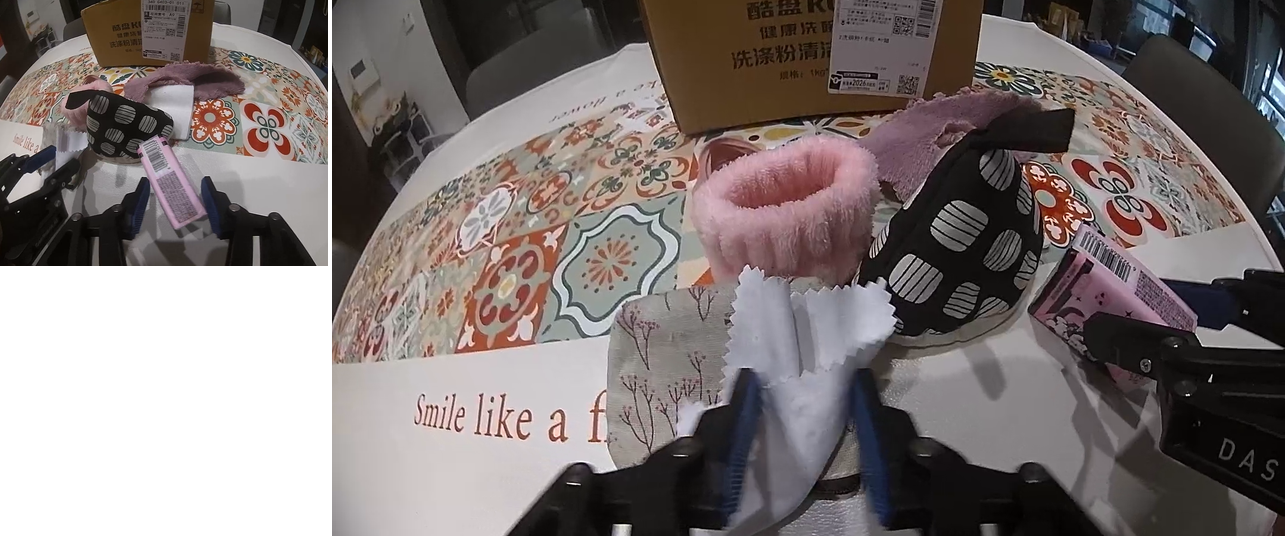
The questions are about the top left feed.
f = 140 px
Q: In this picture, how far from the camera is the spotted pouch @ (x=125, y=126)? Report lengths in inches. A rough figure will do.
A: ~5 inches
Q: Camera-to-pink tissue pack @ (x=170, y=187) range? Report lengths in inches. A rough figure will do.
A: ~4 inches
Q: Estimate the distance between the camera and pixel (x=59, y=81). Report lengths in inches. A rough figure will do.
A: ~12 inches
Q: Work out how far the spotted pouch @ (x=125, y=126) is from pixel (x=112, y=175). Report lengths in inches. A rough figure will do.
A: ~3 inches
Q: Pixel (x=86, y=173) and pixel (x=273, y=208): which one is nearer to the camera?
A: pixel (x=273, y=208)
Q: which is nearer, pixel (x=110, y=161) or pixel (x=257, y=194)
A: pixel (x=257, y=194)
Q: Of pixel (x=112, y=175) and pixel (x=227, y=119), is the latter farther from the camera? (yes/no)
A: yes
